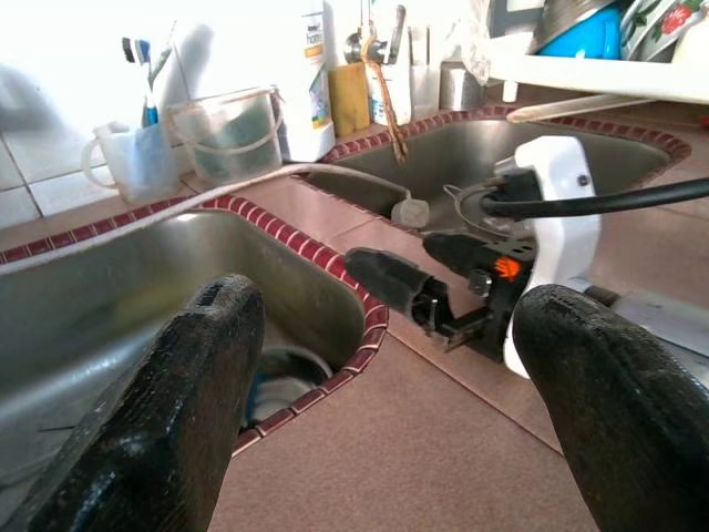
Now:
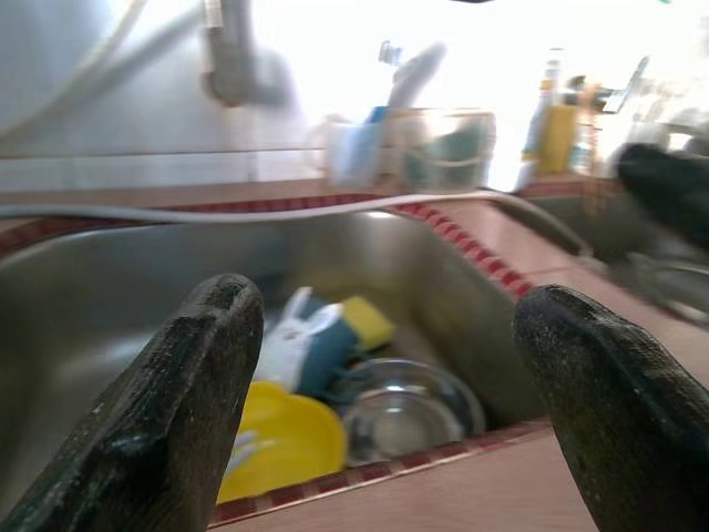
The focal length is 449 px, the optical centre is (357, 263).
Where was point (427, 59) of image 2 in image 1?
[194, 44]
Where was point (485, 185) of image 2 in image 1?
[289, 159]
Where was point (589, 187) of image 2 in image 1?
[391, 136]
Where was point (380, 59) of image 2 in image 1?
[127, 59]
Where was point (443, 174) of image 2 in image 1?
[241, 160]
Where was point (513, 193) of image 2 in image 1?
[318, 160]
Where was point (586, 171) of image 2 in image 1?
[385, 121]
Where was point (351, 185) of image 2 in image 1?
[152, 194]
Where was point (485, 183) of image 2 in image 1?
[289, 157]
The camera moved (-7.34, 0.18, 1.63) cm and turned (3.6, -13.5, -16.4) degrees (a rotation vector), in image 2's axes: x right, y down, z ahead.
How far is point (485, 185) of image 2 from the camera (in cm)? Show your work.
In image 1: (289, 159)
Lens distortion: small
Corrected for the turn = (289, 159) rotated by (-3.6, 13.5, 16.4) degrees = (422, 188)
Shift in x = 422 − 485 = -63 px
Pixels from centre = 422 − 357 = 65 px
Depth = (focal length × move right − pixels from centre × move ahead) ÷ shift = (449 × (-7.34) − 65 × 1.63) ÷ (-63) = (-3295.66 − 105.95) ÷ (-63) = -3401.61 ÷ (-63) = 54.0 cm
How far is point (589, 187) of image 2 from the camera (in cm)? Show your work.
In image 1: (391, 136)
Lens distortion: small
Corrected for the turn = (391, 136) rotated by (-3.6, 13.5, 16.4) degrees = (531, 190)
Shift in x = 531 − 589 = -58 px
Pixels from centre = 531 − 357 = 174 px
Depth = (focal length × move right − pixels from centre × move ahead) ÷ shift = (449 × (-7.34) − 174 × 1.63) ÷ (-58) = (-3295.66 − 283.62) ÷ (-58) = -3579.28 ÷ (-58) = 61.7 cm
